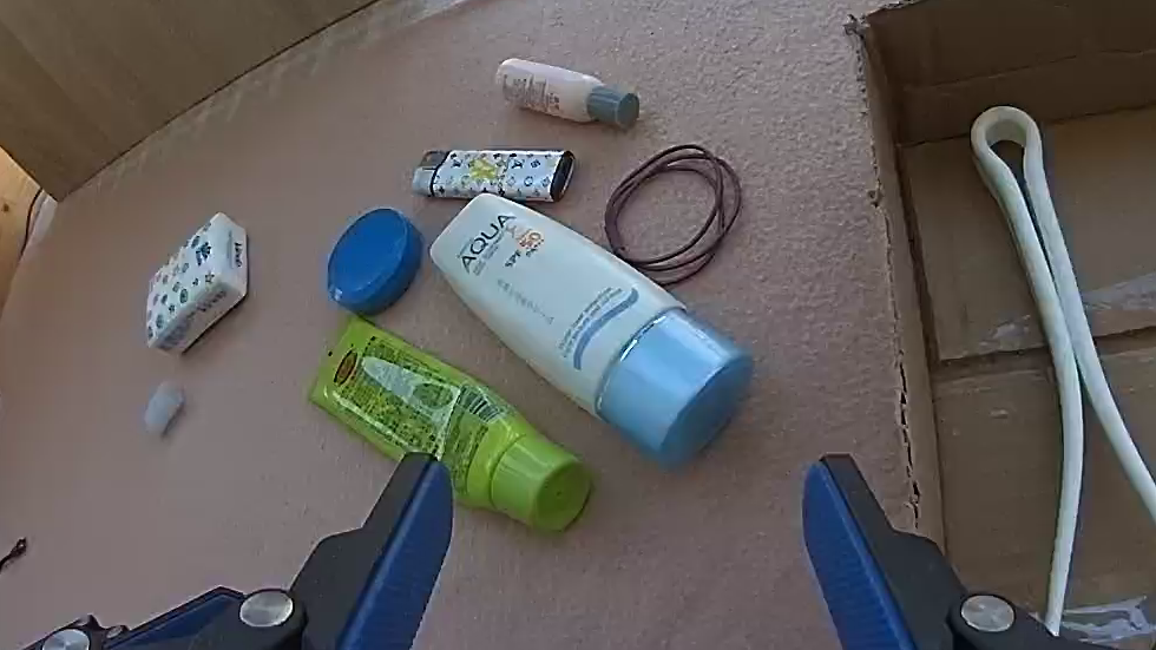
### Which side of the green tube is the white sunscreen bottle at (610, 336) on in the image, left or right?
right

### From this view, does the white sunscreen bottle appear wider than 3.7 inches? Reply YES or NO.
NO

